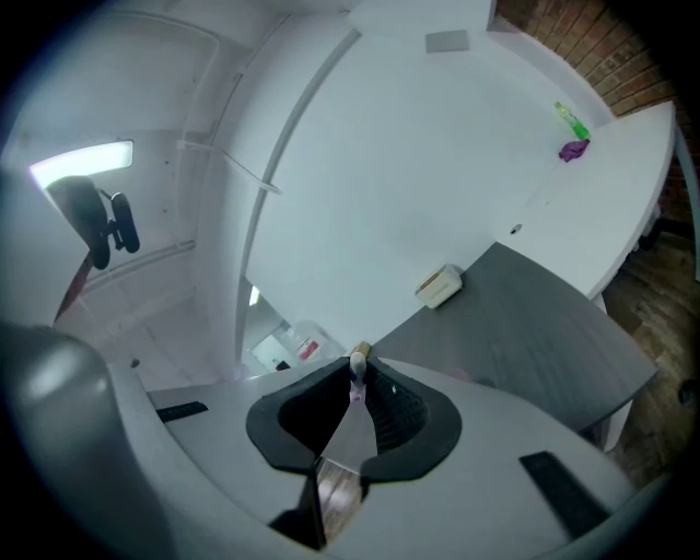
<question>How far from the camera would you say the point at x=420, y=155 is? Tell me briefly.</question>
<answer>Depth: 60.5 cm.</answer>
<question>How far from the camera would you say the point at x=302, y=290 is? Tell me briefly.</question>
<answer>Depth: 116.4 cm.</answer>
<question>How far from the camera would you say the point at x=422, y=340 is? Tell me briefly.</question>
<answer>Depth: 63.3 cm.</answer>
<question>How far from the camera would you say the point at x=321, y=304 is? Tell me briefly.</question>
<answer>Depth: 114.5 cm.</answer>
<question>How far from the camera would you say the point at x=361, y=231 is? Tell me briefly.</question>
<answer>Depth: 84.8 cm.</answer>
